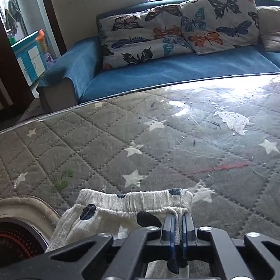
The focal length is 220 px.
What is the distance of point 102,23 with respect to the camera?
1.46 meters

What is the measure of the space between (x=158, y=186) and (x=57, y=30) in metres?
1.93

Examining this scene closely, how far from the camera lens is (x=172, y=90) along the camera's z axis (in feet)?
1.14

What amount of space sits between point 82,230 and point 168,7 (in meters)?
1.54

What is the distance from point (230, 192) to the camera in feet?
0.60

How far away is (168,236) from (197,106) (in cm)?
23.6

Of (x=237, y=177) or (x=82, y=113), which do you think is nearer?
(x=237, y=177)

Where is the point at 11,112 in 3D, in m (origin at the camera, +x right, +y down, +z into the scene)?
(-1.491, -0.352, 2.202)

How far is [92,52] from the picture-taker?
136.9 cm

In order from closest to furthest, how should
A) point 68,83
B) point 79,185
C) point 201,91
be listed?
point 79,185 < point 201,91 < point 68,83

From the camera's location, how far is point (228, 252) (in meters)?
0.06

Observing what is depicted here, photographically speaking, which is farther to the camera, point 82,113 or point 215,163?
point 82,113

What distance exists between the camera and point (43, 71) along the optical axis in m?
3.09

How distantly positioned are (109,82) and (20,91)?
5.094 ft

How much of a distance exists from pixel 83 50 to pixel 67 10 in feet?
2.10

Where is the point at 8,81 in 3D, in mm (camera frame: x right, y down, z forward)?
(-1458, -669, 2038)

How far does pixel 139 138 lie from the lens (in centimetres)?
27.4

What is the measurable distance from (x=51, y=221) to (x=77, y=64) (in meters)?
1.11

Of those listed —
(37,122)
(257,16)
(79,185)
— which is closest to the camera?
(79,185)

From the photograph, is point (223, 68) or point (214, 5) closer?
point (223, 68)

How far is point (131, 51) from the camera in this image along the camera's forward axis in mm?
1370

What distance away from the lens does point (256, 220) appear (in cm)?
15.5

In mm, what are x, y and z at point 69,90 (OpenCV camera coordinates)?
(-373, -264, 1089)
